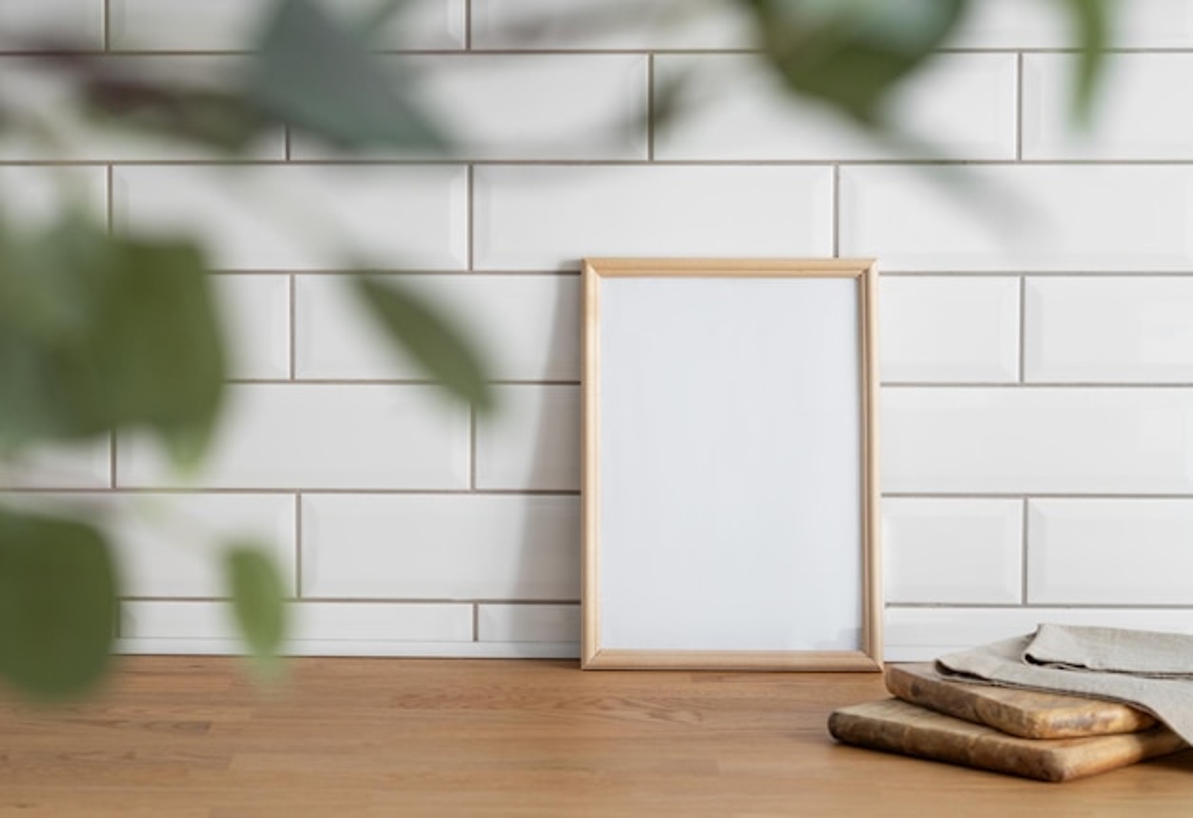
Operator: What's the as-the-crow-flies distance from the beige linen cloth at (1091, 668) to the white ceramic tile at (807, 130) (meters)?
Robot: 0.49
Operator: What's the distance to the white ceramic tile at (807, 130) from the camera position (meters)?
Robot: 1.97
Operator: How far off is the light wood frame edge at (868, 471) from the stacked wooden board at (1001, 729) (meters)?
Robot: 0.35
Operator: Say the depth of the light wood frame edge at (868, 471). Give it in meters.
Robot: 1.99
Operator: Range to the stacked wooden board at (1001, 729) (meters)?
Robot: 1.68
